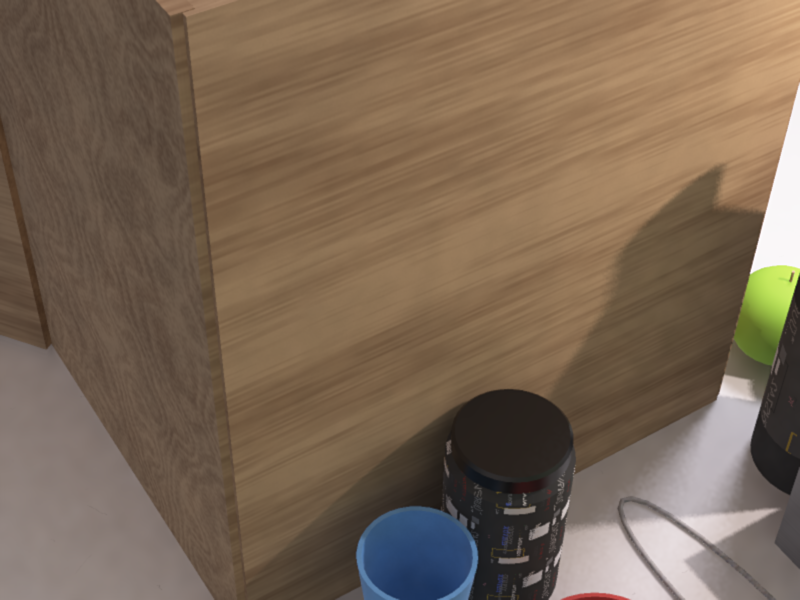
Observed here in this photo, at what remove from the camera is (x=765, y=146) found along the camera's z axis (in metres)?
0.892

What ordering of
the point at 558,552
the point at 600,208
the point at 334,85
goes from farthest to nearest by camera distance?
1. the point at 558,552
2. the point at 600,208
3. the point at 334,85

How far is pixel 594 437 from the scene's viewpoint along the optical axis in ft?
3.287

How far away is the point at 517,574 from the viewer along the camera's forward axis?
0.888m

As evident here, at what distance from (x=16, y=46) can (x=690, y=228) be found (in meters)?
0.431

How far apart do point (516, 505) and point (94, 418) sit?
36.6 centimetres

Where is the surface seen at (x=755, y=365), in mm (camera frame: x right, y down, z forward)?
(277, 51, 1100)

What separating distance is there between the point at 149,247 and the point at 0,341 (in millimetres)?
405

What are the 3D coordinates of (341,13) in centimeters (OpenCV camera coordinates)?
(-2.6, -12.8, 63.0)

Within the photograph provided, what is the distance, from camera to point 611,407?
3.244 ft

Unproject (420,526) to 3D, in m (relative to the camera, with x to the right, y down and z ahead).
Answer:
(0.013, 0.140, 0.873)

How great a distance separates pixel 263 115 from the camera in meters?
0.642

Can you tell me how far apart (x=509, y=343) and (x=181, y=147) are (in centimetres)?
30.0

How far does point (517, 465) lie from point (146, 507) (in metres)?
0.298

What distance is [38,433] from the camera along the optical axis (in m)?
1.039

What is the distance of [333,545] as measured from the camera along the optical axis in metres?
0.898

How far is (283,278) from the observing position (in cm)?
71.7

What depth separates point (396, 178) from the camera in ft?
2.355

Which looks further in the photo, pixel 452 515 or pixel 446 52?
pixel 452 515

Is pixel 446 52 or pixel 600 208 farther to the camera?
pixel 600 208

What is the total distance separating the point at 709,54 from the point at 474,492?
0.289 m

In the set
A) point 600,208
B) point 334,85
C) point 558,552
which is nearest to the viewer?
point 334,85

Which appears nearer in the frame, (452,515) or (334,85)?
(334,85)
